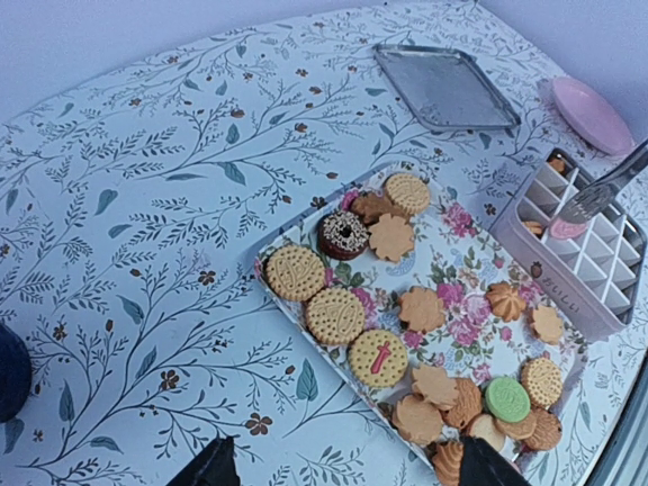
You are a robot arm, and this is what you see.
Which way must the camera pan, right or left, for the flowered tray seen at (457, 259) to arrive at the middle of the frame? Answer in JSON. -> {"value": "right"}
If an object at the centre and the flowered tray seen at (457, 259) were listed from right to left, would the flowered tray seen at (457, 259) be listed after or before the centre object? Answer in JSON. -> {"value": "before"}
